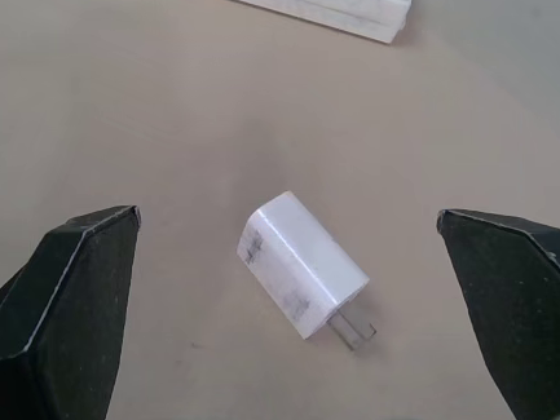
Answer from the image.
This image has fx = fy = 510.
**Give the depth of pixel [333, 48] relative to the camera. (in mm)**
294

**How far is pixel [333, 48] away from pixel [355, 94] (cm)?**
3.6

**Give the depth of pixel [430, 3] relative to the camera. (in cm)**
33.4

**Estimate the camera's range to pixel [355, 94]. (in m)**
0.279

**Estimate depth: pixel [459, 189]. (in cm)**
25.9

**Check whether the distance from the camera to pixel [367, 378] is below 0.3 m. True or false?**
true

